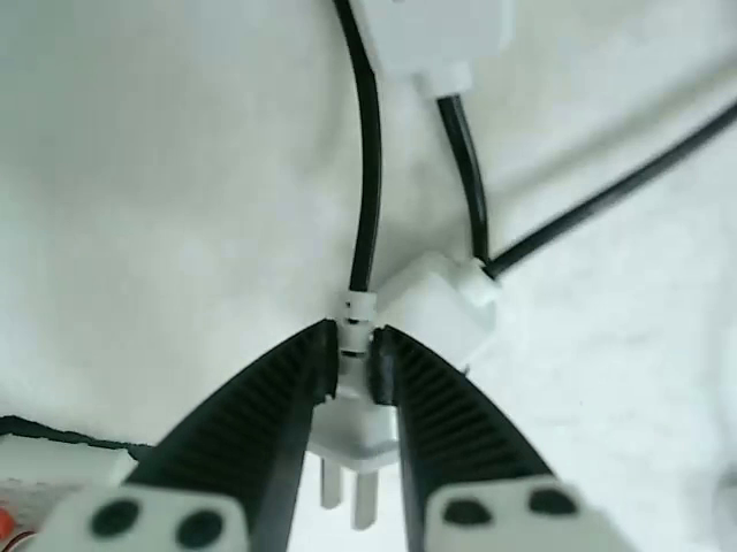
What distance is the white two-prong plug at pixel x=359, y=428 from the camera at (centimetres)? 13.1 centimetres
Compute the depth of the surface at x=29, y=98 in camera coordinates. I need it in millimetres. 128 millimetres
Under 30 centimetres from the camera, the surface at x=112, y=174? yes
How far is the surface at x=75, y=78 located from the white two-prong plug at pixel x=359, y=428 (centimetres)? 11.0 centimetres
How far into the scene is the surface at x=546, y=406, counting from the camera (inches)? 6.6 inches
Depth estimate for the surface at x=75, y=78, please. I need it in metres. 0.124 metres
